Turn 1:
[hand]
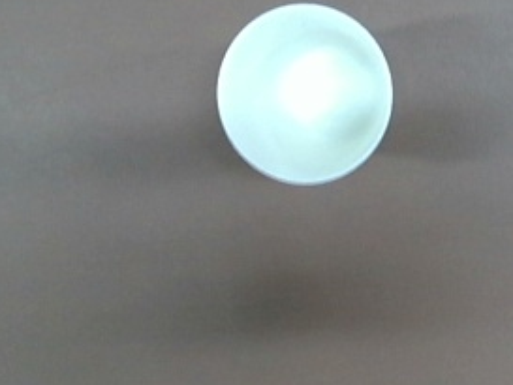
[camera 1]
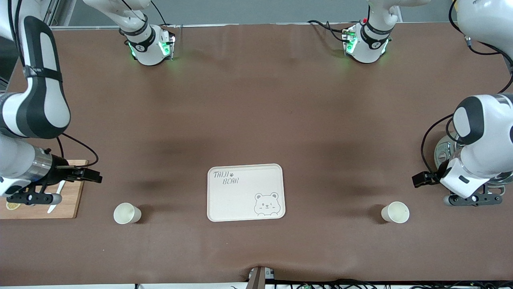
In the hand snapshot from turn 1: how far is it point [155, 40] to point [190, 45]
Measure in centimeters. 2.0
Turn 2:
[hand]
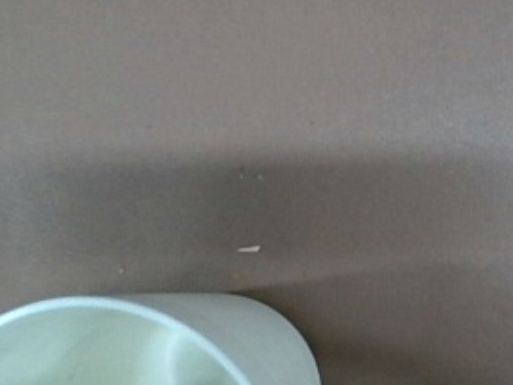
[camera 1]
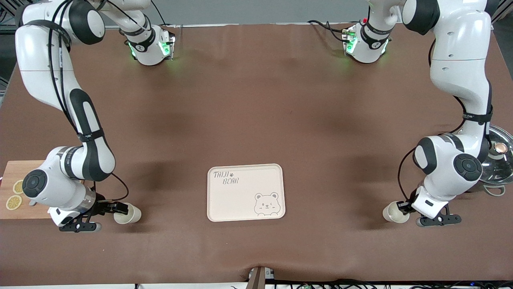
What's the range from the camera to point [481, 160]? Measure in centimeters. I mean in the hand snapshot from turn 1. 37.5
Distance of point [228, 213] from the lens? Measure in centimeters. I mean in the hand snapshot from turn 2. 21.4
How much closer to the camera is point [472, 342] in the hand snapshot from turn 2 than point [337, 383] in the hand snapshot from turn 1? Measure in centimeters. 21.5
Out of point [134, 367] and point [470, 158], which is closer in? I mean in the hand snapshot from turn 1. point [470, 158]
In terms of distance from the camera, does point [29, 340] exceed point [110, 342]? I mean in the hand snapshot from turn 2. no
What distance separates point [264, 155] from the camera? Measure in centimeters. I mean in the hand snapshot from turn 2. 21.2
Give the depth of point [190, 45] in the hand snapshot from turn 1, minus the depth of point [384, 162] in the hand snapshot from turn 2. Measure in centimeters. 20.7
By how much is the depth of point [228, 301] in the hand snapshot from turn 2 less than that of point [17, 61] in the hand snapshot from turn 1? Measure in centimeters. 24.6
